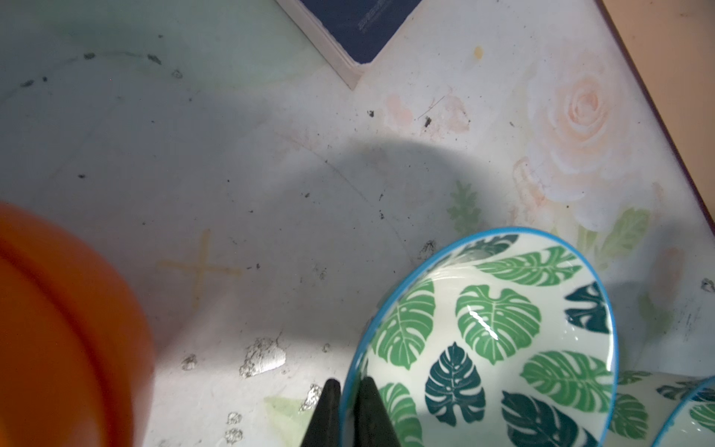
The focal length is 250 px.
What's the distance to the point at x=467, y=320 from the camera position?

approx. 13.6 centimetres

What's the distance to the point at x=443, y=142 from the camera position?

approx. 13.3 centimetres

What's the distance to the point at x=108, y=43 from the camera position?

approx. 9.2 centimetres

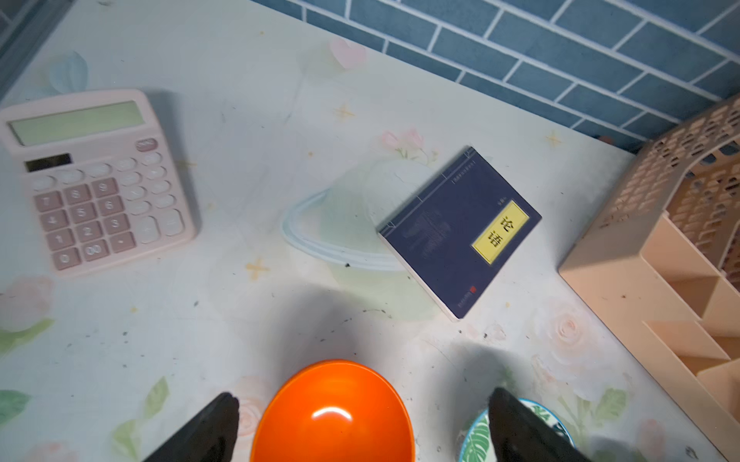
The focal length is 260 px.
What's the distance to the dark blue book at x=461, y=231 from the camera position?

approx. 31.3 centimetres

What's the distance to the top orange bowl at x=332, y=416 from the camera position?

approx. 23.6 centimetres

What's the distance to the pink calculator at x=92, y=180 from the camera position?

approx. 23.6 centimetres

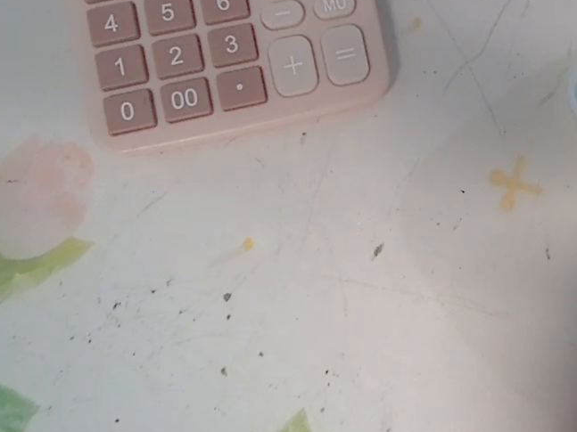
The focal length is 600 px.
What's the distance to the point at x=84, y=336 from the camera position?

approx. 27.1 centimetres

What's the distance to the point at x=302, y=267 from the camera position?

approx. 25.6 centimetres

What's the distance to the point at x=502, y=55 from the camera position?

approx. 24.7 centimetres

